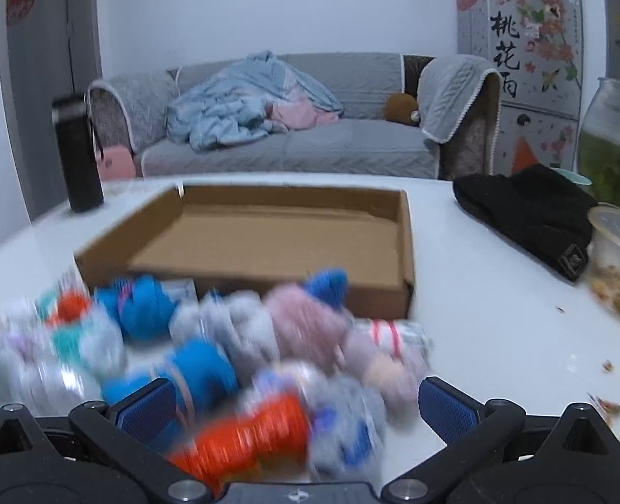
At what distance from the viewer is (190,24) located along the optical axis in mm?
1704

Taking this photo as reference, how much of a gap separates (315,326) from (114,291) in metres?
0.174

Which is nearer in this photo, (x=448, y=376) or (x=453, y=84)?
(x=448, y=376)

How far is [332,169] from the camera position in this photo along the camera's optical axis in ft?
4.326

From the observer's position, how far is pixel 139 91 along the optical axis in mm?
1393

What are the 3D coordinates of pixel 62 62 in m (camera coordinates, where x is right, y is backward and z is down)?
(-1.403, -1.632, -1.158)

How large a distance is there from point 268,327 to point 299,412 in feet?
0.222

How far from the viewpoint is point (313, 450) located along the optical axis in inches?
6.70

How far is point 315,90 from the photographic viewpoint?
1.678 metres

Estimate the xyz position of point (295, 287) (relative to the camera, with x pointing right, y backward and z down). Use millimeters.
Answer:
(-10, -263, 25)

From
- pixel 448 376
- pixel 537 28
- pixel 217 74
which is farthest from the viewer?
pixel 217 74

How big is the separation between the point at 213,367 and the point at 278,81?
1658 mm

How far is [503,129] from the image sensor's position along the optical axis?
1.377m

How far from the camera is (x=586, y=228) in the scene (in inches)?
13.76

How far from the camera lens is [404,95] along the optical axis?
160.5cm

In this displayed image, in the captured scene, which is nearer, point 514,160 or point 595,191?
point 595,191

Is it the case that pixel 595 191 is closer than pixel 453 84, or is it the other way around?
pixel 595 191

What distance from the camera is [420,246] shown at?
0.425 meters

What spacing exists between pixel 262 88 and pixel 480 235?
54.51 inches

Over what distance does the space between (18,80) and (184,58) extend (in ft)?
3.440

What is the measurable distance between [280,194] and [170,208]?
0.511 feet

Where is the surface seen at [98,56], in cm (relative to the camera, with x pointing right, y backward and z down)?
(-119.4, -171.7, -117.8)

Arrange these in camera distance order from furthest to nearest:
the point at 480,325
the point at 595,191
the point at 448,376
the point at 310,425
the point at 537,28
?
the point at 537,28 → the point at 595,191 → the point at 480,325 → the point at 448,376 → the point at 310,425
